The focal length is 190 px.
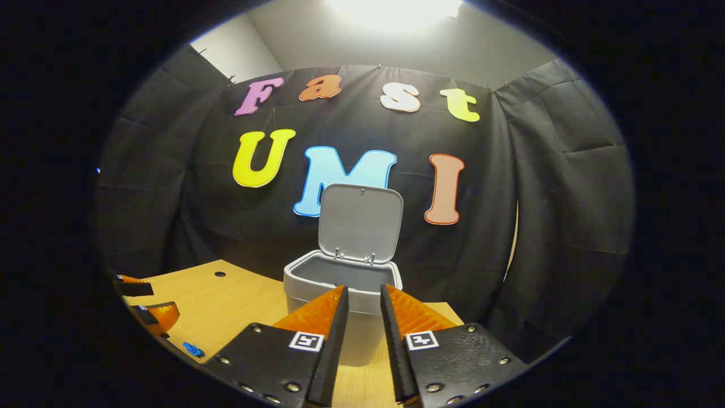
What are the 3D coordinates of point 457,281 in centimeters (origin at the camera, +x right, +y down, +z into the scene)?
(39.7, 35.4, 64.2)

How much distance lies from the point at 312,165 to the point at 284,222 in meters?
0.268

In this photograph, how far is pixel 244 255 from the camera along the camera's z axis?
26.76 inches

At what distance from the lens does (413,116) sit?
0.642 meters

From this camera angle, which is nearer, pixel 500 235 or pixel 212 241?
pixel 500 235

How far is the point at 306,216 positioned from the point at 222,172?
1.704ft

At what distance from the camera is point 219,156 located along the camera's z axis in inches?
25.56

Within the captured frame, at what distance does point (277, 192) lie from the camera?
2.116 ft

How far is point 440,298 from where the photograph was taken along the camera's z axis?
2.133ft

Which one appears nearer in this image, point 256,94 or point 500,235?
point 500,235

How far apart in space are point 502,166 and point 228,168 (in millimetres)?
1229

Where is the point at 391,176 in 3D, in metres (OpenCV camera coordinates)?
(0.095, -0.130, 0.620)

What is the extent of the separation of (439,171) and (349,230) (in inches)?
16.87

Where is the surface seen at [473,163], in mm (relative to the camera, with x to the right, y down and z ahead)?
(450, -213, 625)

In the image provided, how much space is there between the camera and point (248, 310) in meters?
0.383

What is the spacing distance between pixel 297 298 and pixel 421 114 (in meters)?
0.816

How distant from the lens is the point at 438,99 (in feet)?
2.125

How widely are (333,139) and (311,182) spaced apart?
0.211 meters

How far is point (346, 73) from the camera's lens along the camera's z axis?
2.250 ft

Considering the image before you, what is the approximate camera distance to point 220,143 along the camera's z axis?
0.655 meters
